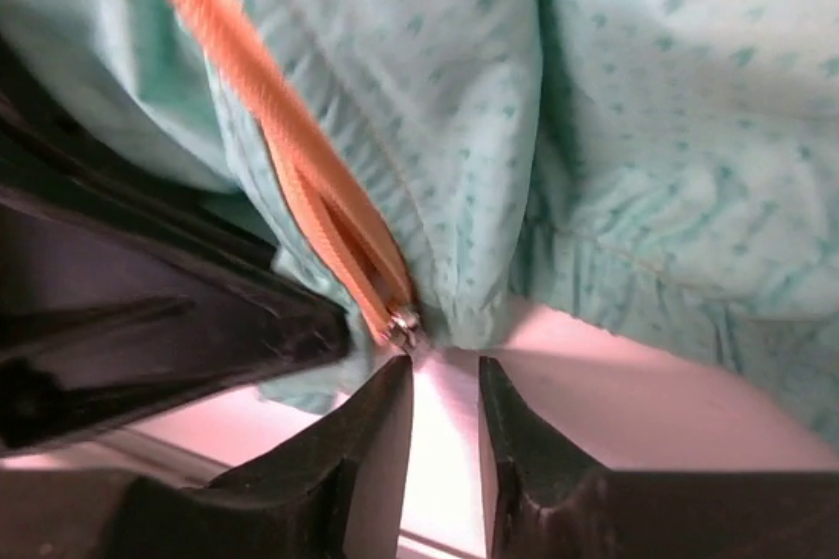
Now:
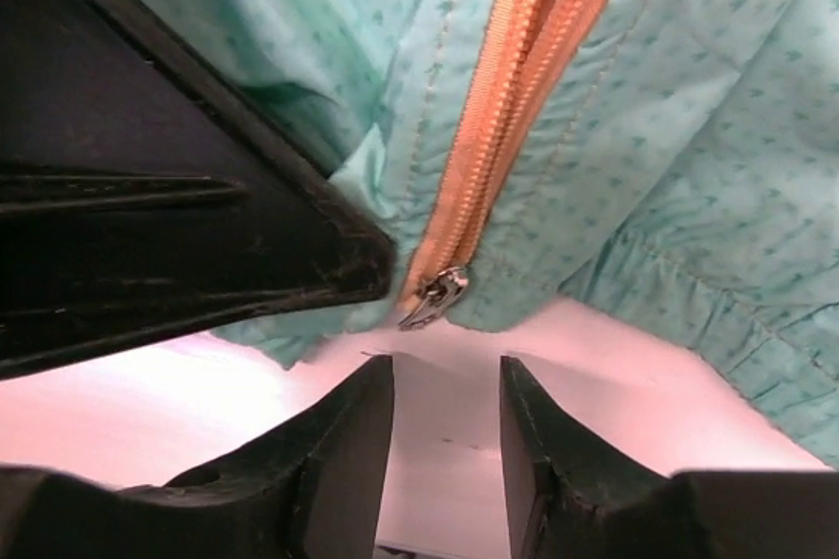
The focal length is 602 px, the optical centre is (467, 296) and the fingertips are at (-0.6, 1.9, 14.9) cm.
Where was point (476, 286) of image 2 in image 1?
[436, 315]
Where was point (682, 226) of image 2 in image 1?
[645, 226]
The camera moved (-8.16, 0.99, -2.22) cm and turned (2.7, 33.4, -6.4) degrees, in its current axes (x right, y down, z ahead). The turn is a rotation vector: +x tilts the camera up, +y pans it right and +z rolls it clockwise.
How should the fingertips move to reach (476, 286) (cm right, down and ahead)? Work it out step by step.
In image 1: (436, 315)
Lens distortion: small
Without the rotation = (436, 315) rotated by (-2.7, -33.4, 6.4) degrees = (19, 324)
Disparity in x = 19 - 476 = -457 px
Pixels from centre = 19 - 467 = -448 px
Depth = (focal length · move right - pixels from centre · move ahead) / disparity = (602 · (-8.16) - (-448) · (-2.22)) / (-457) = (-4912.32 - 994.56) / (-457) = -5906.88 / (-457) = 12.9 cm
Right of the camera = (x - centre x) · depth / focal length = (476 - 467) · 12.9 / 602 = 0.2 cm
Down from the camera = (y - centre y) · depth / focal length = (286 - 296) · 12.9 / 602 = -0.2 cm
From the fingertips = (right, down, depth) - fingertips = (0.2, -0.2, 12.9) - (-0.6, 1.9, 14.9) = (0.8, -2.1, -2.0) cm
Would the fingertips close on that exact spot? no
